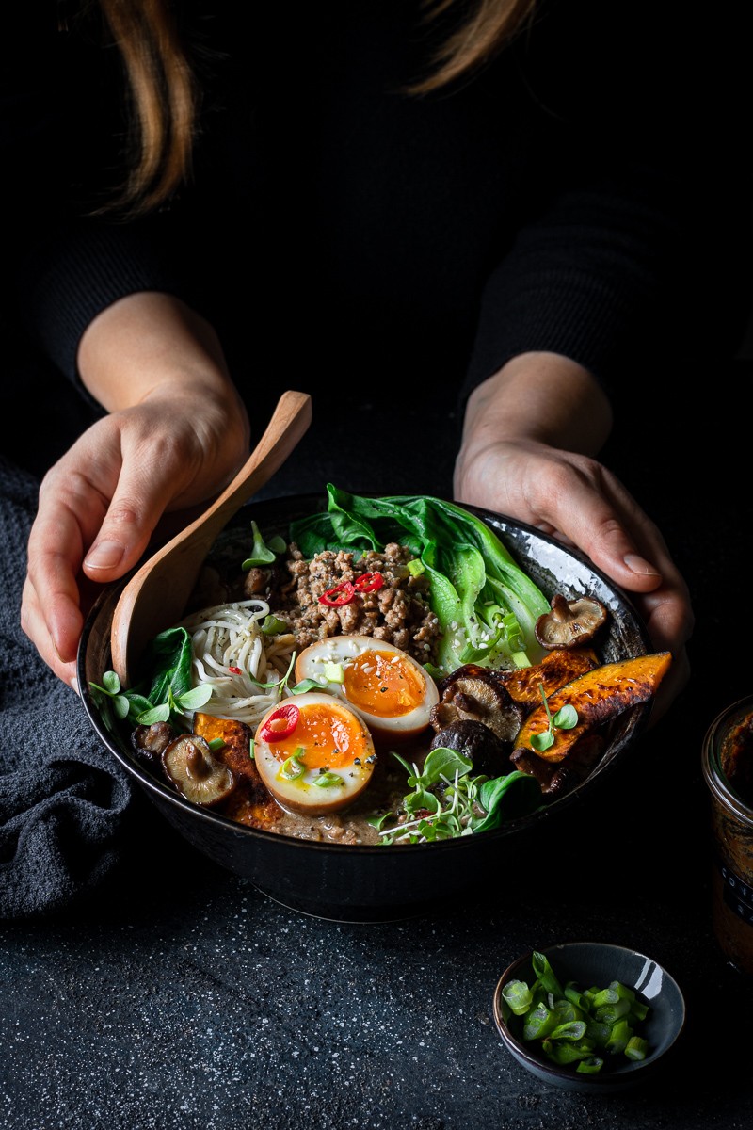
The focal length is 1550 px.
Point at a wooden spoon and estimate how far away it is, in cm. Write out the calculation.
Position in the image: (196, 542)
Opposite edges: (112, 657), (309, 395)
Span in pixels = √((309 - 112)² + (657 - 395)²) = 328 px
Real span ≈ 13.4 cm
Distance from the camera = focal length · real span / span in pixels = 1550 · 13.4 / 328 = 63.3 cm
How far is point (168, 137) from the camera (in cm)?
75.1
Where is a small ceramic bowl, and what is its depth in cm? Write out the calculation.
Position in the image: (586, 976)
Opposite edges: (496, 1016), (683, 1009)
Span in pixels = √((683 - 496)² + (1016 - 1009)²) = 187 px
Real span ≈ 6.4 cm
Distance from the camera = focal length · real span / span in pixels = 1550 · 6.4 / 187 = 53.0 cm
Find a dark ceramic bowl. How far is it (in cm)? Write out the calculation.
Position in the image: (376, 866)
Opposite edges: (177, 826), (647, 650)
Span in pixels = √((647 - 177)² + (826 - 650)²) = 502 px
Real span ≈ 17.3 cm
Distance from the camera = focal length · real span / span in pixels = 1550 · 17.3 / 502 = 53.4 cm
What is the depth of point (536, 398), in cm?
77.5
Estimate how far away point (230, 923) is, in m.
0.58
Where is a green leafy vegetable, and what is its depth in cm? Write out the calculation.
Position in the image: (451, 567)
Opposite edges: (328, 492), (538, 644)
Span in pixels = √((538 - 328)² + (644 - 492)²) = 259 px
Real span ≈ 11.1 cm
Distance from the camera = focal length · real span / span in pixels = 1550 · 11.1 / 259 = 66.4 cm
